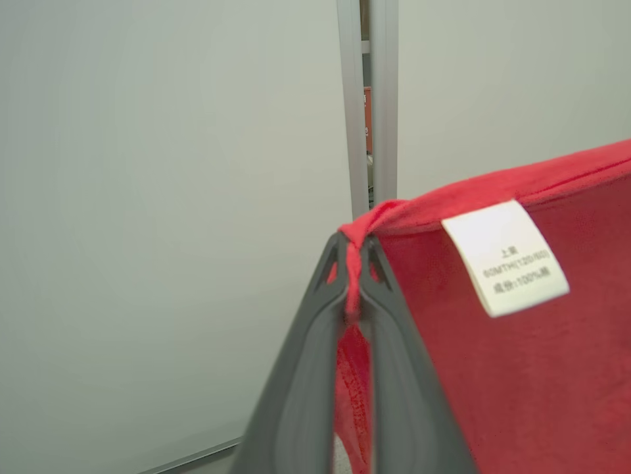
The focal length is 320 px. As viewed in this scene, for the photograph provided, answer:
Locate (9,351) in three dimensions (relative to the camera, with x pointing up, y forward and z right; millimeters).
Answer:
(-165, 477, -439)

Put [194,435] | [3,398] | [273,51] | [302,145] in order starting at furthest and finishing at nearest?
1. [194,435]
2. [3,398]
3. [302,145]
4. [273,51]

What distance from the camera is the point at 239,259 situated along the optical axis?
499 millimetres

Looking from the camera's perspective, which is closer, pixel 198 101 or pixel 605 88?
pixel 198 101

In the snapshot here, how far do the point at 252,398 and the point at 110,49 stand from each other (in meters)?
0.603

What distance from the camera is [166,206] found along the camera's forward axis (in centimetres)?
43.5

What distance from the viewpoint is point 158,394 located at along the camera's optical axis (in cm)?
57.8

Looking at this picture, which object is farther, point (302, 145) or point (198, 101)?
point (302, 145)

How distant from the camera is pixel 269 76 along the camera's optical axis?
39.3cm

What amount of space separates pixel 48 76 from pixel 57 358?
15.70 inches

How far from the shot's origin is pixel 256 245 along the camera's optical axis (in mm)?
496

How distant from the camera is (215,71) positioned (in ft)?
1.234

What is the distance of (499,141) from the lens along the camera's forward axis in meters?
0.529

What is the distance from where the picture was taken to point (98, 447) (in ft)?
1.959

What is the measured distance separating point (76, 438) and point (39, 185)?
46.2 centimetres

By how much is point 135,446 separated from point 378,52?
79.4cm

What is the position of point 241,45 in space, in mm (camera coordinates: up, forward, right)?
(224, 370, -86)

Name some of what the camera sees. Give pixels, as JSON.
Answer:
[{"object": "garment", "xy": [611, 329]}]
